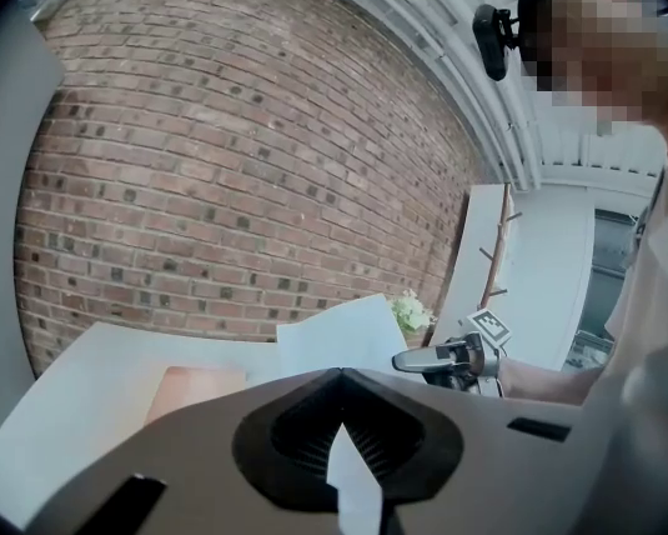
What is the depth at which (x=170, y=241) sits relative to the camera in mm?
465

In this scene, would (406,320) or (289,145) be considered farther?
(289,145)

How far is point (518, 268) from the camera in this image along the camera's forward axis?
4.749ft

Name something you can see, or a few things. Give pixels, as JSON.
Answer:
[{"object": "paper", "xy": [355, 495]}]

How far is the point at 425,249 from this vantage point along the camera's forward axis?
106.6 cm

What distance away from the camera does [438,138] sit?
0.98m

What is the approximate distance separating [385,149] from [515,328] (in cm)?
204.0

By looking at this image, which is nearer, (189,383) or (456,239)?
(189,383)

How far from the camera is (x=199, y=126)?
43.4 cm

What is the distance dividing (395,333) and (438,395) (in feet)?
0.71

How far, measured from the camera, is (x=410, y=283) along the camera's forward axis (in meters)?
1.05

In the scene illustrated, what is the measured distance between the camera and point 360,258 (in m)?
0.83

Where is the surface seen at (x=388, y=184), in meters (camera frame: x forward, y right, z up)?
(0.835, 0.257, 0.397)

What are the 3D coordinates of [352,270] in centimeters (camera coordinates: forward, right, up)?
(82.1, 8.2, -1.4)

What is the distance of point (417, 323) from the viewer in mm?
511

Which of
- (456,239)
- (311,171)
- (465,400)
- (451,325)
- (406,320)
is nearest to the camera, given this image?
(465,400)

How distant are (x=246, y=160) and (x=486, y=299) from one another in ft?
3.78

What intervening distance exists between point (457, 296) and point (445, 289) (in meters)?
0.18
